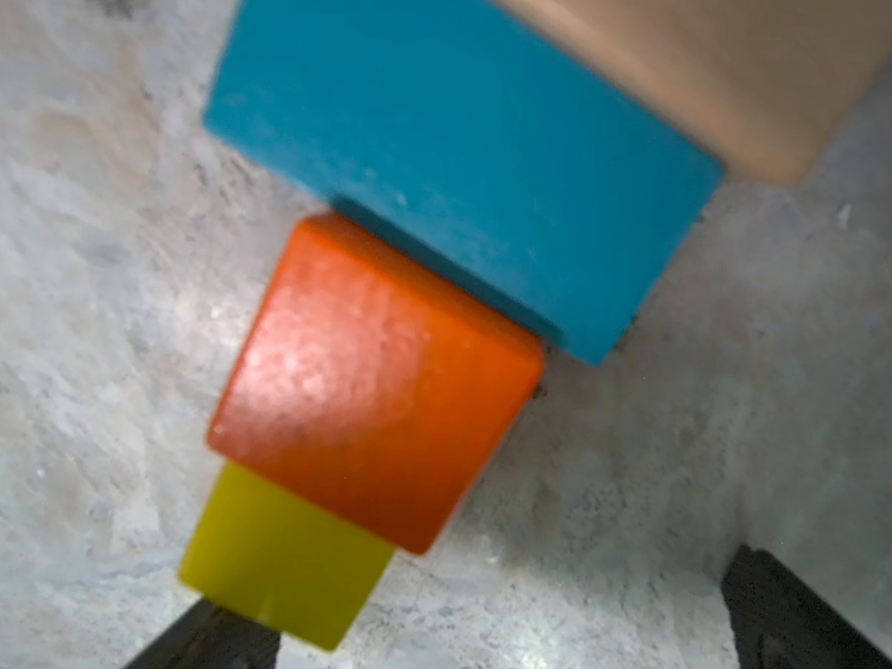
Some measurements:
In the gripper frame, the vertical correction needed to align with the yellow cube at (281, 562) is 29 millimeters up.
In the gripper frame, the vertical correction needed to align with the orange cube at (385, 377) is 57 millimeters up.
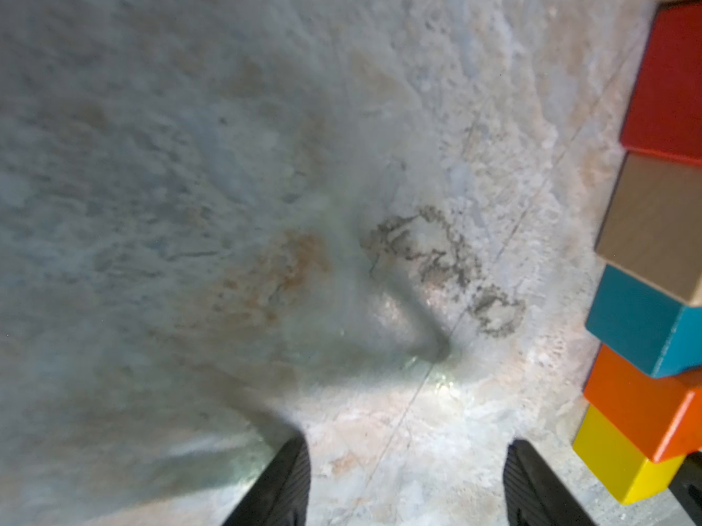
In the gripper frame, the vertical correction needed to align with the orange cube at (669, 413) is 4 millimeters up.
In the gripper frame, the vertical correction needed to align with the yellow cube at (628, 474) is 28 millimeters down.
